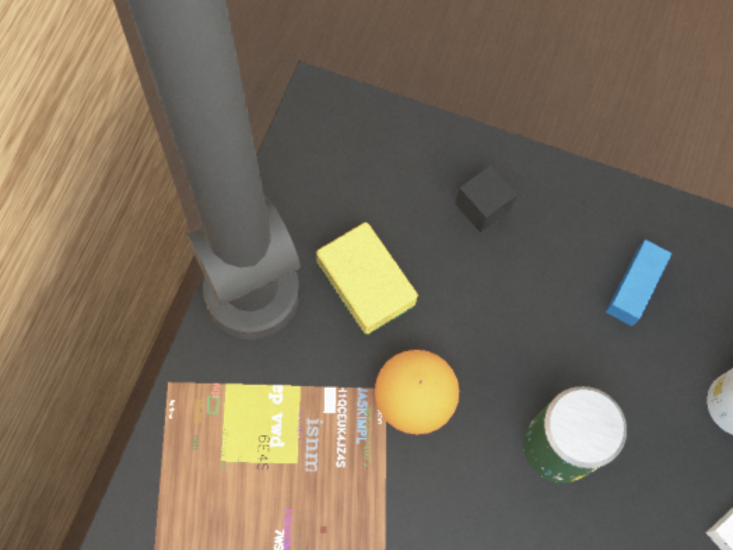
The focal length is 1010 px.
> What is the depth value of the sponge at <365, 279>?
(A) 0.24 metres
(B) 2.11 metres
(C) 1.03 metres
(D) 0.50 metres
(C) 1.03 metres
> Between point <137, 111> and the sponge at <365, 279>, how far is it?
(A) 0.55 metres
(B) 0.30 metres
(A) 0.55 metres
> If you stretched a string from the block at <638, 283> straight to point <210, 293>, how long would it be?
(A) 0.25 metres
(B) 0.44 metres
(B) 0.44 metres
